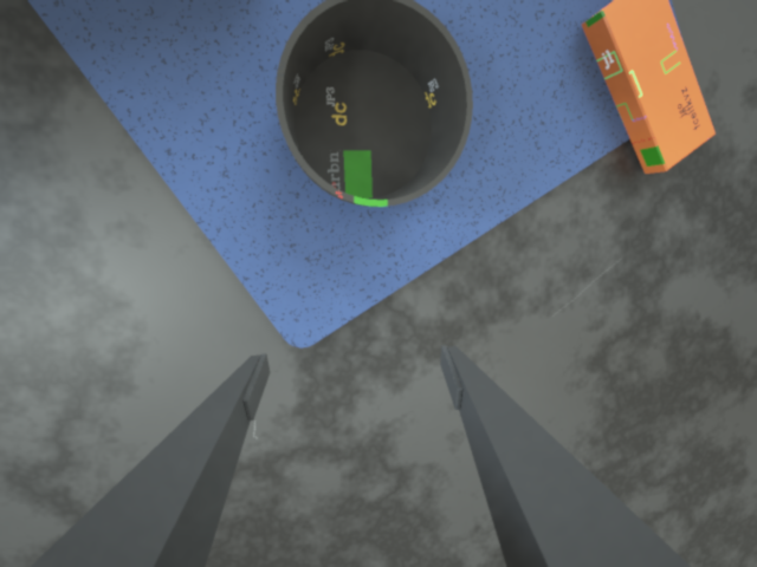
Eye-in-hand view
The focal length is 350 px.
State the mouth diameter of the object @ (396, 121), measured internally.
7.0 cm.
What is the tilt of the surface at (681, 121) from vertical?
90°.
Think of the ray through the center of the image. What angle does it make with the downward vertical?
15°.
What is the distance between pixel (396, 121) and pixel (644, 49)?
12.7 cm.
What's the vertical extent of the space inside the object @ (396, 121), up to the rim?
3.6 cm.
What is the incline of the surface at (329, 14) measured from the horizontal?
88°.
